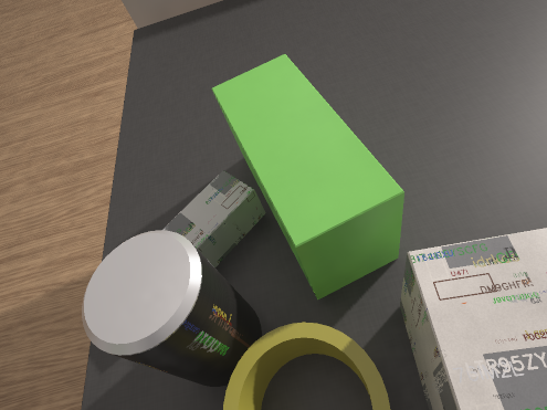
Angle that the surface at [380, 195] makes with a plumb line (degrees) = 89
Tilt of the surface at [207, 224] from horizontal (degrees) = 0
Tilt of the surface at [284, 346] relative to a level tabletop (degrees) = 89
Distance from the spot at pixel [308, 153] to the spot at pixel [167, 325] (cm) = 13.8
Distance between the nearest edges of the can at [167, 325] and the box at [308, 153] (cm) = 4.7
